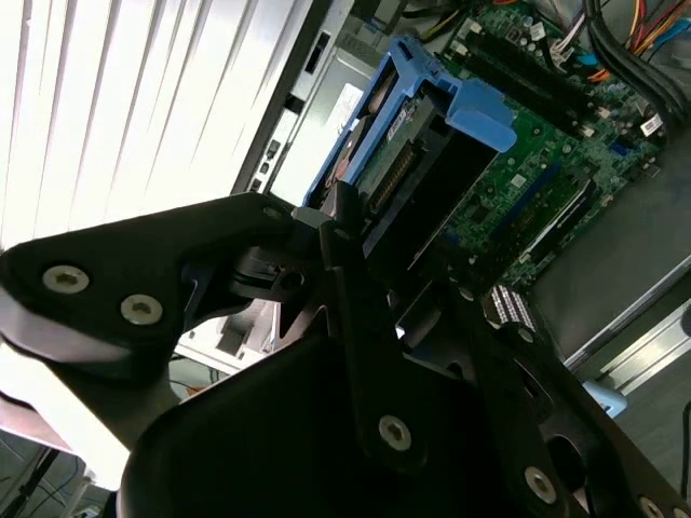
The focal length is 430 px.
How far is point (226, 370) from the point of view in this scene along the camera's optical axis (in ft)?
2.206

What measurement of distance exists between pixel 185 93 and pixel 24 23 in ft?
0.546

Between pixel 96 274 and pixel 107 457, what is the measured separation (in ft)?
0.094

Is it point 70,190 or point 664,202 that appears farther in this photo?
point 70,190

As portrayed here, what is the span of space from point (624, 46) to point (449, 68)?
0.463 ft

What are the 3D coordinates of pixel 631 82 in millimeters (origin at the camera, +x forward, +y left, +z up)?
(341, -231, 141)

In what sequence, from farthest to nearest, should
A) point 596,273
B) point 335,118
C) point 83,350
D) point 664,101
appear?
point 596,273 > point 664,101 > point 335,118 > point 83,350

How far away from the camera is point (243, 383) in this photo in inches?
2.72

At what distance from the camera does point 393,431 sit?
2.63 inches

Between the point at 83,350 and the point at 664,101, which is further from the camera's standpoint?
the point at 664,101

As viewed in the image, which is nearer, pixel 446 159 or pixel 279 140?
pixel 446 159

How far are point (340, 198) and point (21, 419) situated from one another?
0.321 ft

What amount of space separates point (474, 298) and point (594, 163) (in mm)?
407

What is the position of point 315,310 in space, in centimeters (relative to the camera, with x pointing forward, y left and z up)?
(9.7, 0.6, -1.2)

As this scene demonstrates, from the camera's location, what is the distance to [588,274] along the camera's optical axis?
1.448ft

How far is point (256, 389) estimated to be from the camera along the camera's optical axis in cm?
6.9

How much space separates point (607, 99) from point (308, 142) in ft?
0.999

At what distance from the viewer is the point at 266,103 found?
0.926ft

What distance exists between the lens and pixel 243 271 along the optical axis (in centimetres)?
10.5

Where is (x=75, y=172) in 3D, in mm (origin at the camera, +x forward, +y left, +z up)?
(510, 324, 102)

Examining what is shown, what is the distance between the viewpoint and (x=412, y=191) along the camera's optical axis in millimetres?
128

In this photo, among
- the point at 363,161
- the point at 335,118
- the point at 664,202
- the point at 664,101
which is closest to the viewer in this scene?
the point at 363,161

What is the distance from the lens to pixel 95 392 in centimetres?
6.5
